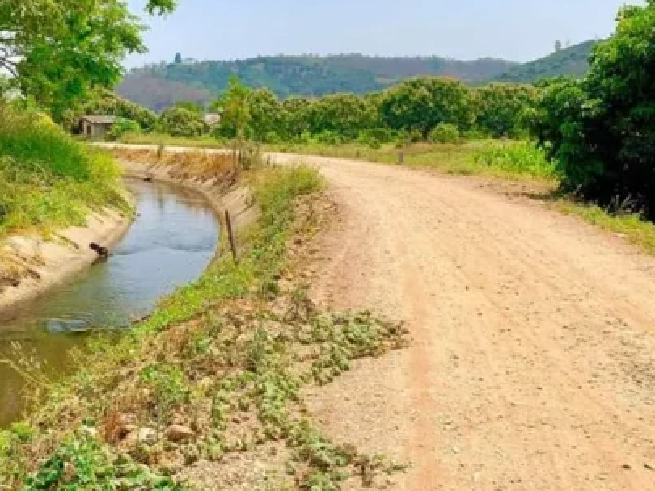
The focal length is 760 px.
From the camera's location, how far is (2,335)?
10.4m

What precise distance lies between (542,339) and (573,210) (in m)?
8.80

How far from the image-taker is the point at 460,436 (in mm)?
5645

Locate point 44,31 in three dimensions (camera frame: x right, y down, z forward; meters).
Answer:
(-4.49, -3.39, 11.47)

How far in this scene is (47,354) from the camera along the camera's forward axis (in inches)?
383

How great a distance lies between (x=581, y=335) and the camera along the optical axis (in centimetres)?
786

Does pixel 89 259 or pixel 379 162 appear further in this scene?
pixel 379 162

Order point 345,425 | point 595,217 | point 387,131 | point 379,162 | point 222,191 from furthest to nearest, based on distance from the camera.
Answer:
point 387,131, point 379,162, point 222,191, point 595,217, point 345,425

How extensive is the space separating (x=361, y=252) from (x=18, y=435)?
6839 millimetres

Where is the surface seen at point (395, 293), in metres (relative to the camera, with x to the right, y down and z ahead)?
(0.79, 0.56, 9.45)

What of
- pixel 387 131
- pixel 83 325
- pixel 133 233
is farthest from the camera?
pixel 387 131

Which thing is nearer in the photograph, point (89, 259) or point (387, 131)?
point (89, 259)

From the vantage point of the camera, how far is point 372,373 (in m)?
6.90

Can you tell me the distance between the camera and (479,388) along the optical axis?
6.52 meters

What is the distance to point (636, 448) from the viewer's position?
5.48 meters

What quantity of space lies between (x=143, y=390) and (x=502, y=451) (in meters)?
2.89

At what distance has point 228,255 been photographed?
14317 mm

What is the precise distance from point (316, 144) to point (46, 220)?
33043mm

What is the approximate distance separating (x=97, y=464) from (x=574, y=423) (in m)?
3.36

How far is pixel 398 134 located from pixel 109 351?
51423 millimetres

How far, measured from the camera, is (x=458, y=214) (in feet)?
51.2

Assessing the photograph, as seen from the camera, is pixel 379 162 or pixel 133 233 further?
pixel 379 162

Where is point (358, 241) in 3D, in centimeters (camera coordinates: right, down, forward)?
(48, -8, 1281)
